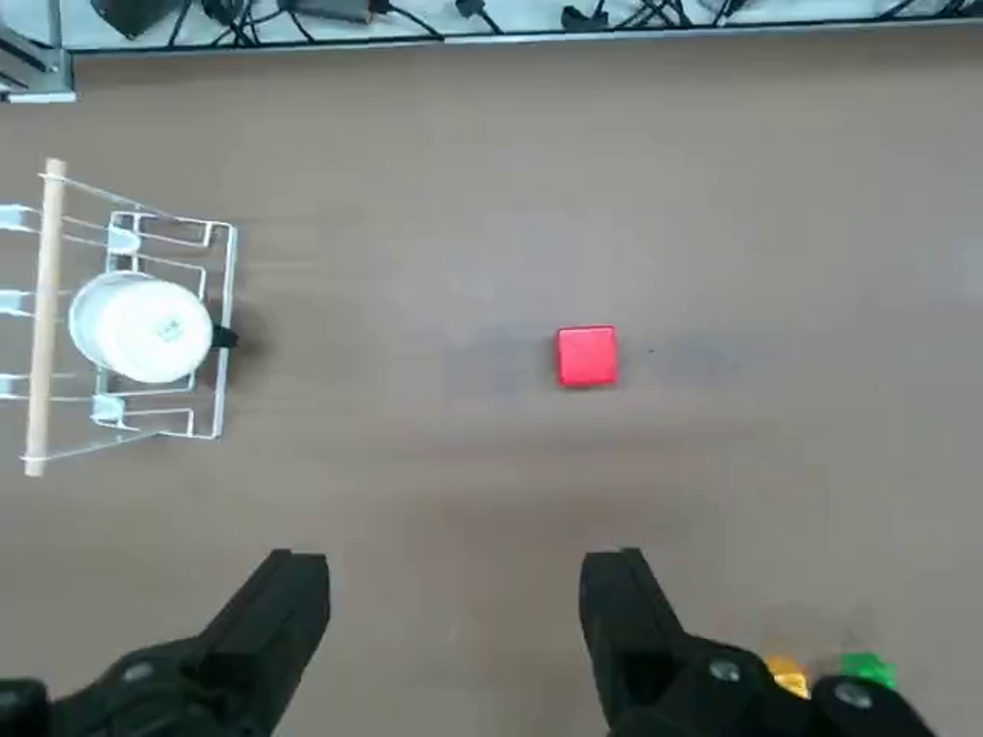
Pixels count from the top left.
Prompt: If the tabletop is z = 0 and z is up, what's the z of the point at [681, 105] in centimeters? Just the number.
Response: 0.0

